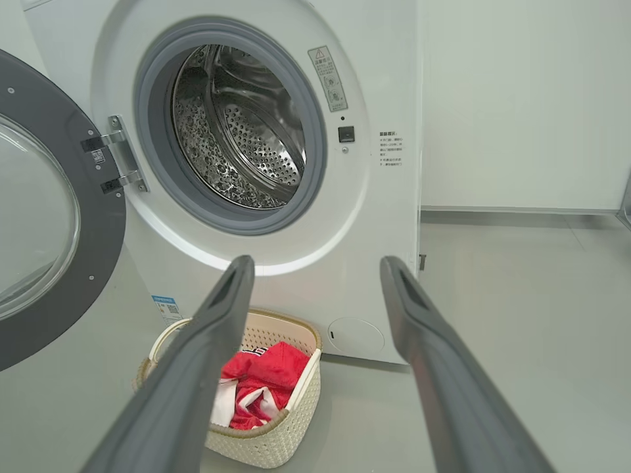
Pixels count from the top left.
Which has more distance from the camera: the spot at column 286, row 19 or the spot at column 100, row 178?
The spot at column 100, row 178.
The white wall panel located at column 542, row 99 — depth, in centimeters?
87.4 centimetres.
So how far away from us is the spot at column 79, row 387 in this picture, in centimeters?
71.2 centimetres.
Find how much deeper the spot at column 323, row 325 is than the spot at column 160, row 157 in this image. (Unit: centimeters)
8.5 centimetres.
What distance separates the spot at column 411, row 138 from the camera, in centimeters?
43.6 centimetres.
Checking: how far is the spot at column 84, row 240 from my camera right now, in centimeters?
53.0 centimetres.
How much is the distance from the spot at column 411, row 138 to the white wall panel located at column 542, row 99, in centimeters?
68.3 centimetres.
